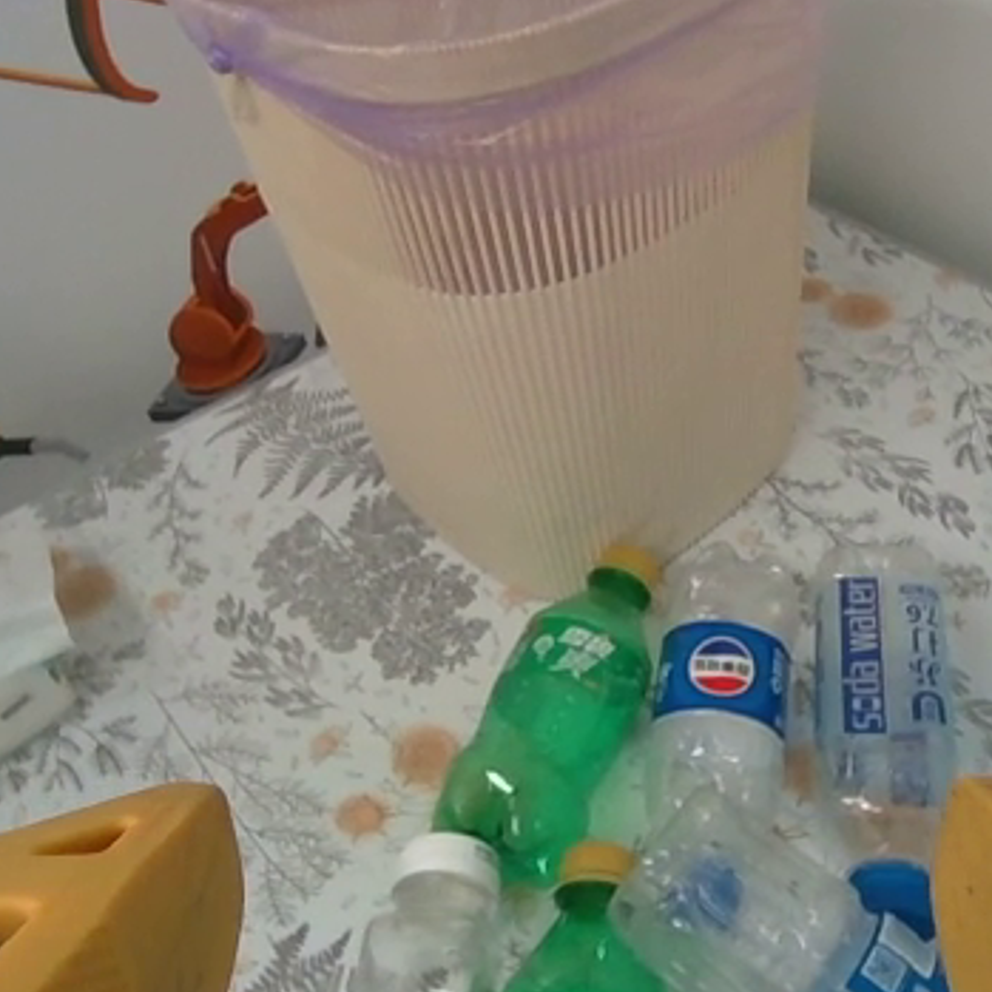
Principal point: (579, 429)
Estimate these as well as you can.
Operator: Could you work out the 3D offset from the gripper's fingertips to the blue Pocari Sweat bottle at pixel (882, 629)? Three numbers please, in inches, along the camera axes: x forward, y left, z up.
Robot: (14.4, -4.9, -1.9)
Operator: Please report the offset of the blue Pepsi label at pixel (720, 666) from the fingertips as a signed x, y, z triple in inches along the camera axes x forward, y left, z up.
Robot: (14.2, -2.2, -2.4)
